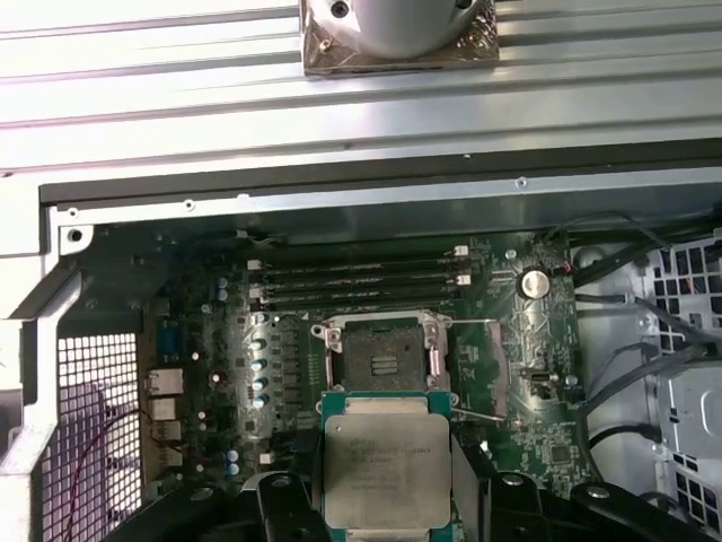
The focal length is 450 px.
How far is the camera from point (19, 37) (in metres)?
0.373

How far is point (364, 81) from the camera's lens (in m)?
0.367

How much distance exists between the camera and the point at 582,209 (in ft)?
0.903

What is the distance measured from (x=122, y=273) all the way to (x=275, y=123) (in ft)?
0.616

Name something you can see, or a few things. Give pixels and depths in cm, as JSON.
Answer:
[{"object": "green motherboard", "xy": [227, 340], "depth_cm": 32.9}, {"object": "cpu", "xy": [384, 468], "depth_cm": 15.4}, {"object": "socket", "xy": [384, 361], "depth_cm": 32.2}]

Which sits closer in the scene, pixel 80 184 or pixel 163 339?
pixel 80 184

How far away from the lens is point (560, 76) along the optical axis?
36.3 cm

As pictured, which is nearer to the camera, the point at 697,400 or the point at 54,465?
the point at 54,465

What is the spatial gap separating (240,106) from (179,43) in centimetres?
7.8

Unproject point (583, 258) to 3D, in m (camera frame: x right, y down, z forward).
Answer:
(0.174, -0.014, 0.343)

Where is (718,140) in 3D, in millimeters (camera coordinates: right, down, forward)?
(148, -56, 182)

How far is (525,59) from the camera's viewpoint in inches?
14.38

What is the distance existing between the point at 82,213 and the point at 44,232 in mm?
19

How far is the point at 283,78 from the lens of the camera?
0.370m

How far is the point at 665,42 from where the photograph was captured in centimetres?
36.2

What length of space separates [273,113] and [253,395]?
0.738 ft

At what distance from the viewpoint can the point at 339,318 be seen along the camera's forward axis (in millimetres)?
327
